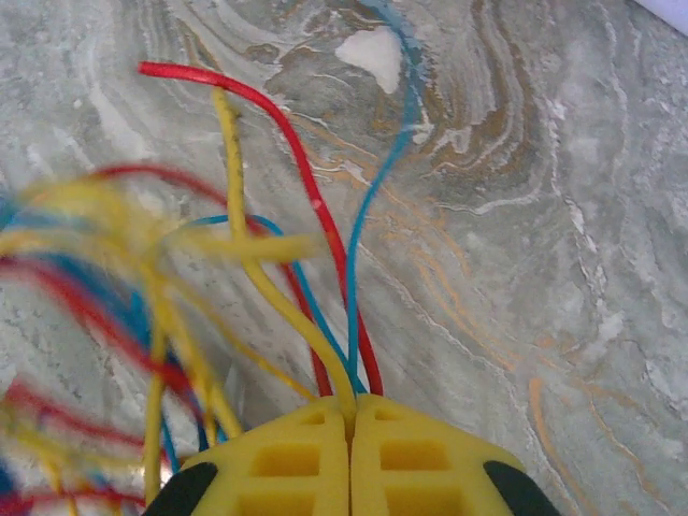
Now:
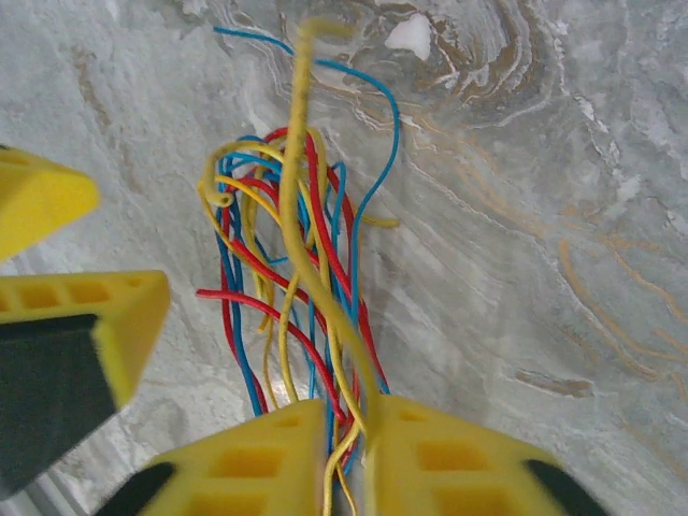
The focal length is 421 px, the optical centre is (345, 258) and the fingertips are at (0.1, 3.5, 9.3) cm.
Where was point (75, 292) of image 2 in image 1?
out of view
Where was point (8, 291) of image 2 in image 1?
out of view
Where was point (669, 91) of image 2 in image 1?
[658, 221]
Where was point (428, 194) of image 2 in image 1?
[373, 285]
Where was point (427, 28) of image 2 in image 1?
[397, 51]
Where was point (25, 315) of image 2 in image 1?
out of view
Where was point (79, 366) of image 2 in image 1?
out of view
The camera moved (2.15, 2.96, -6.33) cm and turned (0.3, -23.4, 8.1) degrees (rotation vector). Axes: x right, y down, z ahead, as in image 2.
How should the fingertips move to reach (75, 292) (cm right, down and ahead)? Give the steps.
Match in image 1: out of view, so can't triangulate
Estimated depth ≈ 11.5 cm
Right of the camera = (x - centre x) × depth / focal length = (75 - 345) × 11.5 / 421 = -7.4 cm
Down from the camera = (y - centre y) × depth / focal length = (292 - 258) × 11.5 / 421 = 0.9 cm
From the fingertips = (right, down, depth) - fingertips = (-7.4, 0.9, 11.5) - (0.1, 3.5, 9.3) = (-7.5, -2.6, 2.2) cm
Would closing now pinch that exact spot? no
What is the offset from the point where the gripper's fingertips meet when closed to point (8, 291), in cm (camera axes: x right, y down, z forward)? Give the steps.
Match in image 1: out of view, so can't triangulate
Estimated depth ≈ 10.4 cm
Right of the camera = (x - centre x) × depth / focal length = (8 - 345) × 10.4 / 421 = -8.3 cm
Down from the camera = (y - centre y) × depth / focal length = (291 - 258) × 10.4 / 421 = 0.8 cm
From the fingertips = (right, down, depth) - fingertips = (-8.3, 0.8, 10.4) - (0.1, 3.5, 9.3) = (-8.4, -2.7, 1.1) cm
Would closing now pinch that exact spot? no
